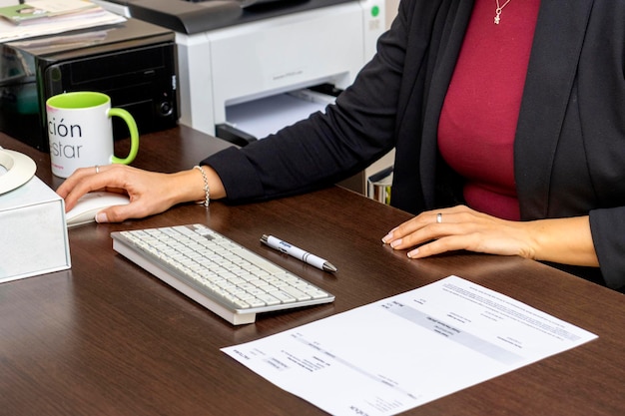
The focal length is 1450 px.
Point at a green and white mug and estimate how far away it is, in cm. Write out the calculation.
Location: (85, 132)
Endpoints: (47, 126), (138, 139)
Apparent size = sqrt((138 - 47)**2 + (139 - 126)**2) = 92 px
Real size ~ 12.1 cm
Depth = focal length * real size / apparent size = 1450 * 12.1 / 92 = 190.7 cm
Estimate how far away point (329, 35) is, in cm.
246.5
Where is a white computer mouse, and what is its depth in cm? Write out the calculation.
Location: (93, 207)
Endpoints: (65, 219), (126, 195)
Apparent size = sqrt((126 - 65)**2 + (219 - 195)**2) = 66 px
Real size ~ 8.2 cm
Depth = focal length * real size / apparent size = 1450 * 8.2 / 66 = 180.2 cm
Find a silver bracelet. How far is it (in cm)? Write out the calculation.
Location: (205, 188)
Endpoints: (200, 166), (208, 207)
Apparent size = sqrt((208 - 200)**2 + (207 - 166)**2) = 42 px
Real size ~ 5.4 cm
Depth = focal length * real size / apparent size = 1450 * 5.4 / 42 = 186.4 cm
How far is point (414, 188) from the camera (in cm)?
205.9
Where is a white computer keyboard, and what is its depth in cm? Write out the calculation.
Location: (217, 270)
Endpoints: (111, 234), (332, 300)
Apparent size = sqrt((332 - 111)**2 + (300 - 234)**2) = 231 px
Real size ~ 25.9 cm
Depth = focal length * real size / apparent size = 1450 * 25.9 / 231 = 162.6 cm
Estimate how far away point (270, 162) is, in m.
1.920
